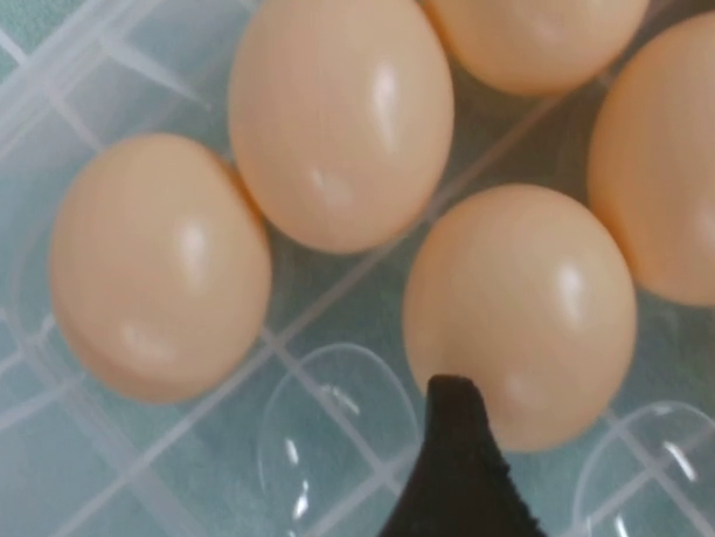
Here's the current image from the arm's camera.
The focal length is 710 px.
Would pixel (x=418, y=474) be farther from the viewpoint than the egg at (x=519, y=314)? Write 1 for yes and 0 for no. 0
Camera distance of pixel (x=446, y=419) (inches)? 3.8
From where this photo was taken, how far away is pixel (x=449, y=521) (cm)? 7.0
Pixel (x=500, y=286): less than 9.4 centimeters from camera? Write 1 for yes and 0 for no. 0
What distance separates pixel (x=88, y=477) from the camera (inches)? 9.4
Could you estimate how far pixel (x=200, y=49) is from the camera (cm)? 19.9
